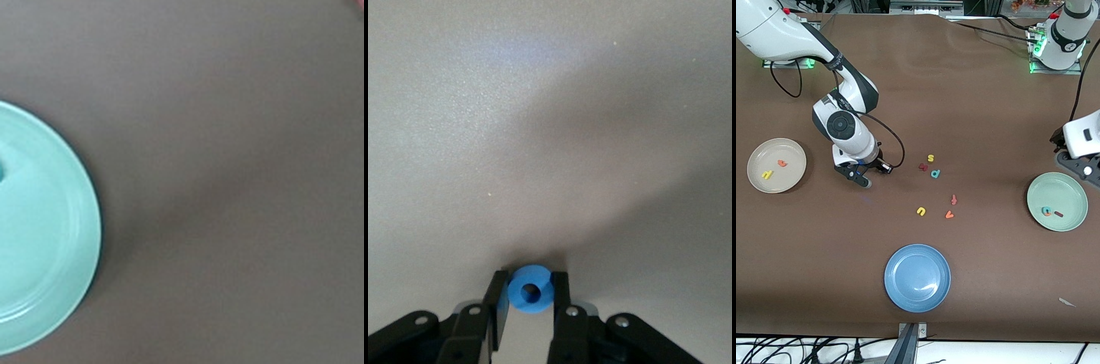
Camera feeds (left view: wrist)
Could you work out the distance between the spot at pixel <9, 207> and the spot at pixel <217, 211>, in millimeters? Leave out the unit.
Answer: 157
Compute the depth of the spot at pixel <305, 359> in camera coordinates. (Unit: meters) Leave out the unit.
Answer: 0.532
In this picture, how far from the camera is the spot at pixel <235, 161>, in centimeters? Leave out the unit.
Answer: 49.2
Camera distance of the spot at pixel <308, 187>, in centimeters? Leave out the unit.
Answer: 50.5
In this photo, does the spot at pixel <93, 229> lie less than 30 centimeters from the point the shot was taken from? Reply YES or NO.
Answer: NO
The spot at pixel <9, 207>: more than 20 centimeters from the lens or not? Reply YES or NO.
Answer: YES
